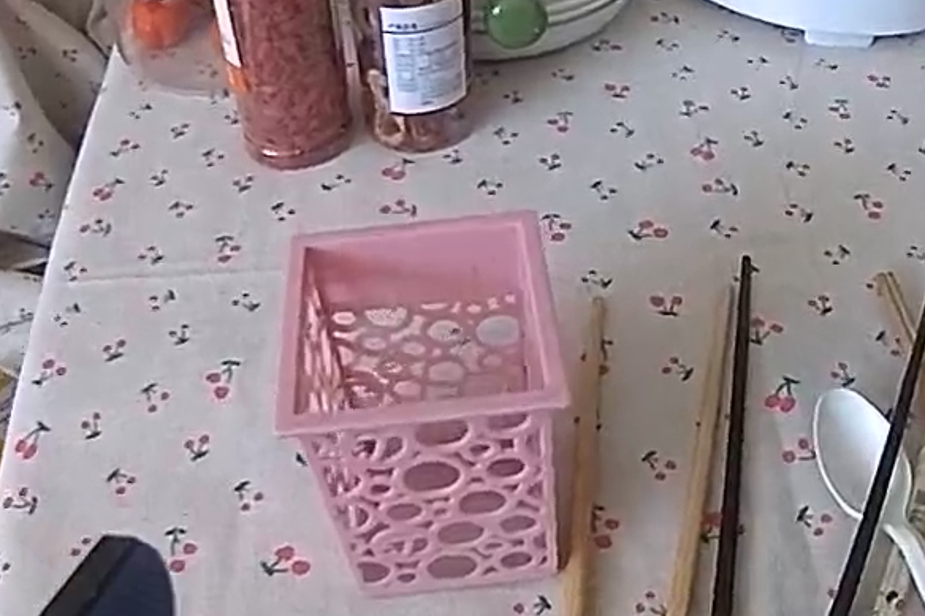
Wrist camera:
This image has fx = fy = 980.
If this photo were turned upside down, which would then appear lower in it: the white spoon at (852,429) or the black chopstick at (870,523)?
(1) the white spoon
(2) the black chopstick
1
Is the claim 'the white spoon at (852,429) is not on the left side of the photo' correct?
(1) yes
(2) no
1
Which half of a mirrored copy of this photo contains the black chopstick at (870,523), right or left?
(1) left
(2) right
1
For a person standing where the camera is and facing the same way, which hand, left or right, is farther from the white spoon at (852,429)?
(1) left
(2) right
1
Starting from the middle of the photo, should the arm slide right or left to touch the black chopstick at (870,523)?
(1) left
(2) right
2
